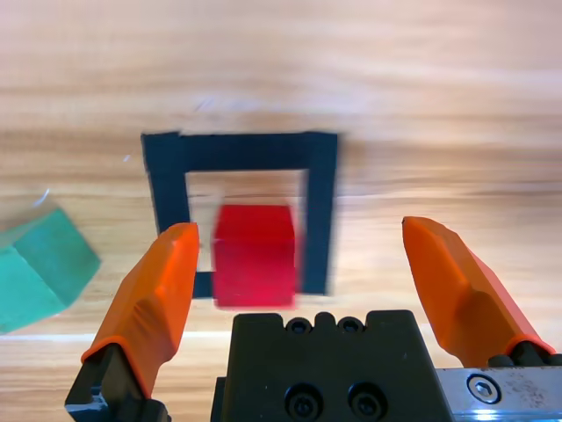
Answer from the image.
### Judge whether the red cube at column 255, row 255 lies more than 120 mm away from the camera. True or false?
True.

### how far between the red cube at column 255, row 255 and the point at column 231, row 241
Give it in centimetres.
Close to 1.3 cm.

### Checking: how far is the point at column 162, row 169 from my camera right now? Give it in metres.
Approximately 0.182 m.

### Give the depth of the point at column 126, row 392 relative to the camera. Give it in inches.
About 3.2 in from the camera.

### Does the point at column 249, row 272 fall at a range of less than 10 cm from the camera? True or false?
False.

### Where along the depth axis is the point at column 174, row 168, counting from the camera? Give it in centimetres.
Depth: 18.2 cm.

